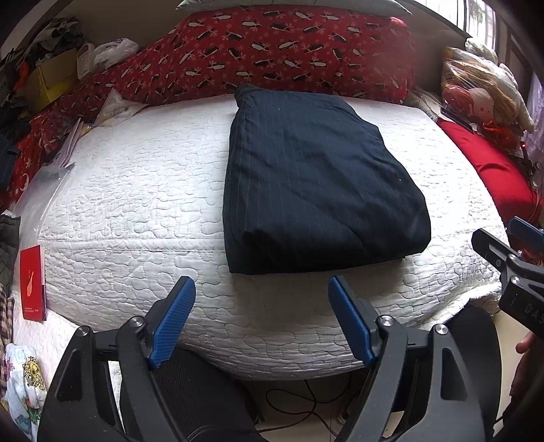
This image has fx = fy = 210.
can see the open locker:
No.
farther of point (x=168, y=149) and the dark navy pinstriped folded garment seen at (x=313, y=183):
point (x=168, y=149)
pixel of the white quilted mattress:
(x=135, y=217)
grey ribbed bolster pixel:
Grey ribbed bolster not visible.
